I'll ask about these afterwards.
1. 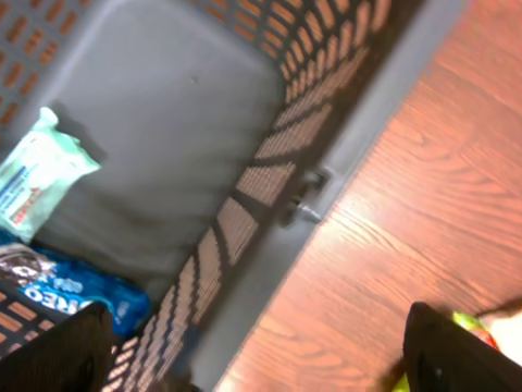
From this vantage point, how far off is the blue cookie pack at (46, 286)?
0.343 metres
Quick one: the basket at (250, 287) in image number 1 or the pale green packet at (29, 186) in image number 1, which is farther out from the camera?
the pale green packet
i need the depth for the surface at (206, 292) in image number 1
0.195 metres
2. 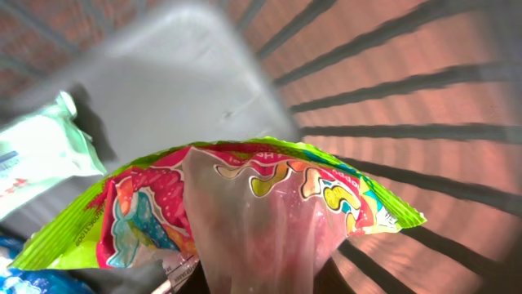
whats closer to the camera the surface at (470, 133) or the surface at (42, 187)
the surface at (470, 133)
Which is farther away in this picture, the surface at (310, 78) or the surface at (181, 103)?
the surface at (181, 103)
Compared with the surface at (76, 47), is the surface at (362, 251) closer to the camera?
yes
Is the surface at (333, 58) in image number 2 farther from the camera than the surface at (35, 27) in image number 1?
no
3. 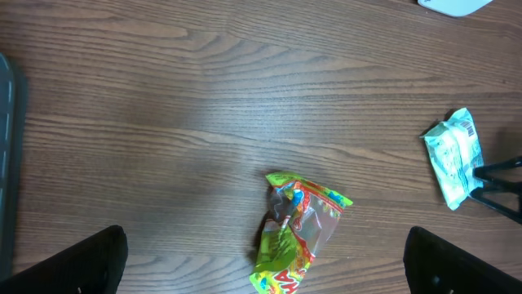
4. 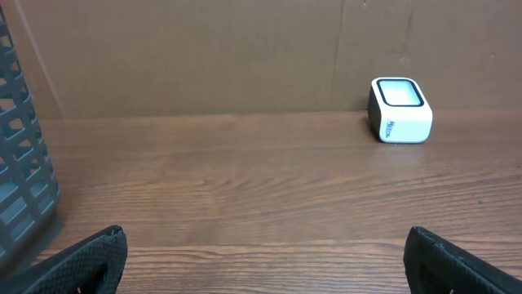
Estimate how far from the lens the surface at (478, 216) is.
0.327 metres
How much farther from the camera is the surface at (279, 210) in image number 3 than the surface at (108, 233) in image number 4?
0.233 metres
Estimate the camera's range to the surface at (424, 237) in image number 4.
0.079 metres
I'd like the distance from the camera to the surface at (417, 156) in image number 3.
0.400 metres
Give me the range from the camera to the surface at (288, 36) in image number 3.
0.350 metres
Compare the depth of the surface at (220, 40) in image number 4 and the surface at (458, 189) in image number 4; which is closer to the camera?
the surface at (458, 189) in image number 4
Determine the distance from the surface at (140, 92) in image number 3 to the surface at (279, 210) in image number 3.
0.220 metres
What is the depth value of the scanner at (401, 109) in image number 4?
0.470 metres
